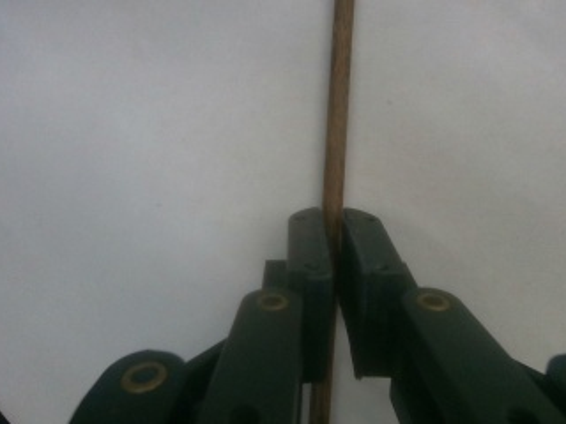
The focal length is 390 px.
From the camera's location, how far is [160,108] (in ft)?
0.408

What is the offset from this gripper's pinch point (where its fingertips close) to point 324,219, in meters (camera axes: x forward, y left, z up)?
(-0.009, 0.002, 0.007)

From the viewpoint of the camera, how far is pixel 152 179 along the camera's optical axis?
12.0cm

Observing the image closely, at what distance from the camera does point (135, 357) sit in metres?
0.061

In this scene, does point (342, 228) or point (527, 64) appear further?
point (527, 64)

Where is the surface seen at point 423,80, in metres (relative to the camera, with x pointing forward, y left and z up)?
(0.124, -0.046, 0.043)

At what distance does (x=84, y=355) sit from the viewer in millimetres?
111

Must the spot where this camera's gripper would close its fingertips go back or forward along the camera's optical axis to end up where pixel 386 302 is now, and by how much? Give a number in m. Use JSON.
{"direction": "back", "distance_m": 0.038}

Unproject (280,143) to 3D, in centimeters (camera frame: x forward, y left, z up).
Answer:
(12.1, 0.1, 2.1)

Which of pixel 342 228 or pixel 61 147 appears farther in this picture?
pixel 61 147

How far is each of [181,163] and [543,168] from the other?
11.3 centimetres

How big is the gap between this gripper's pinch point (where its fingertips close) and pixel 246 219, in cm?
2.5

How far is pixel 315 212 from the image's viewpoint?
10.5cm

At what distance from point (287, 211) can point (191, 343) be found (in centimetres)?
4.7

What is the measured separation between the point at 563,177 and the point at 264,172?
0.093 m

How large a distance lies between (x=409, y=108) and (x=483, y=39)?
36mm

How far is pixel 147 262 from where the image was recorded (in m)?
0.115

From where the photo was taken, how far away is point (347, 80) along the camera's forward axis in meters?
0.124

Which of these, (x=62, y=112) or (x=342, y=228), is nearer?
(x=342, y=228)

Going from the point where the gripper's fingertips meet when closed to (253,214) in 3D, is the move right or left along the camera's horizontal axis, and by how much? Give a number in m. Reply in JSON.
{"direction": "left", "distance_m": 0.022}

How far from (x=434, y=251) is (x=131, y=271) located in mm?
90

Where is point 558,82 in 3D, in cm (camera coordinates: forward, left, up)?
(12.2, -9.0, 4.3)

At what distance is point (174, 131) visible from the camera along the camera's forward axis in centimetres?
12.3

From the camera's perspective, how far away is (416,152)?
11.9 cm
